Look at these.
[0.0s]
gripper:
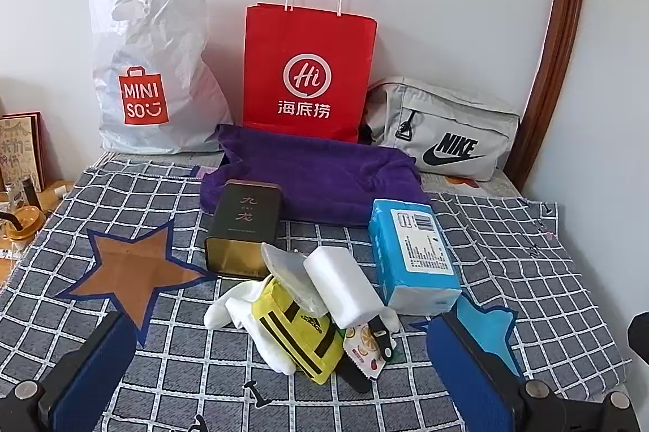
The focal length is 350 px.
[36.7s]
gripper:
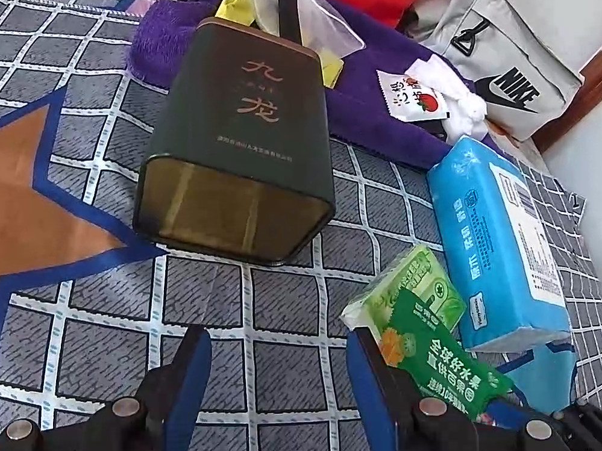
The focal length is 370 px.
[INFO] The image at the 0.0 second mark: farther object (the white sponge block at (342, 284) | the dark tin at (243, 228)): the dark tin
